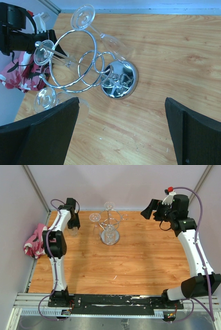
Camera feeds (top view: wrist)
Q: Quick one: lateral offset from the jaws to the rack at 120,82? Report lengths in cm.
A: left by 1.9 centimeters
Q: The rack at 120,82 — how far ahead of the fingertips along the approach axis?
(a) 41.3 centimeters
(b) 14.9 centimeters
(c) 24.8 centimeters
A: (c) 24.8 centimeters
